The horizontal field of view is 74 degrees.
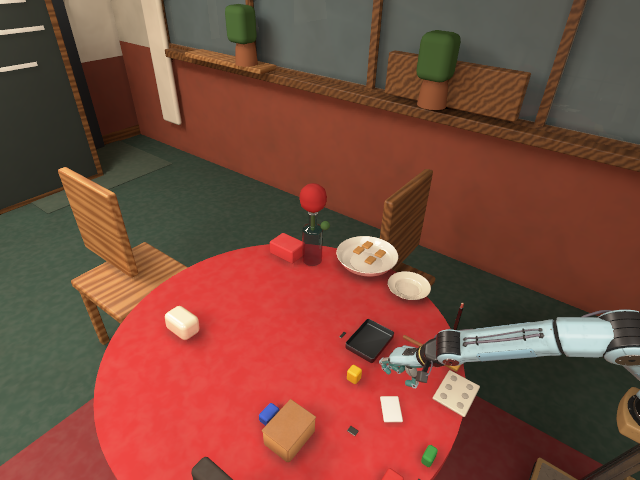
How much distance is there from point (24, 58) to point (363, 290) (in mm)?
3395

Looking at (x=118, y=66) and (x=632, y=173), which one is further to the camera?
(x=118, y=66)

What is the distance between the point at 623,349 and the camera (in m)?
0.87

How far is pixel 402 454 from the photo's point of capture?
1.23m

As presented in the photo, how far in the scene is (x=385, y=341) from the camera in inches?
62.16

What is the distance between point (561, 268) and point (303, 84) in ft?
7.30

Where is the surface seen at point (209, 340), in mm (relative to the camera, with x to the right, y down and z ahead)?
(-407, 371, 1566)

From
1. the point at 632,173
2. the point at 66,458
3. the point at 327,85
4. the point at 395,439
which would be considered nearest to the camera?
the point at 395,439

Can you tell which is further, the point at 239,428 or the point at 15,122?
the point at 15,122

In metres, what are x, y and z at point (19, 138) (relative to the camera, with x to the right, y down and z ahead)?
(-2.503, -0.845, 3.537)

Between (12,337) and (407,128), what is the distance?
2859 millimetres

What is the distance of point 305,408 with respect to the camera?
134.8 centimetres

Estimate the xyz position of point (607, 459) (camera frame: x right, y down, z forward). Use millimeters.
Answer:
(1366, 1043, 2019)

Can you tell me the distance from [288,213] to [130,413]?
8.476 ft

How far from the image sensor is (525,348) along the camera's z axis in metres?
0.97

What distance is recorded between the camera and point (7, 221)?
3560 millimetres

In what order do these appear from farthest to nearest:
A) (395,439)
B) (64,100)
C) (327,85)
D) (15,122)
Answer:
(64,100)
(15,122)
(327,85)
(395,439)

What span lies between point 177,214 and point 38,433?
202.1cm

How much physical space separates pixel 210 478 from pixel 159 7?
410.3 cm

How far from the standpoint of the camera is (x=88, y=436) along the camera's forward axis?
2.04 meters

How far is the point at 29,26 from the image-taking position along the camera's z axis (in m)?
3.31

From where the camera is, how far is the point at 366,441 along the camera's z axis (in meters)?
1.26

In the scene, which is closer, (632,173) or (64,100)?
(632,173)
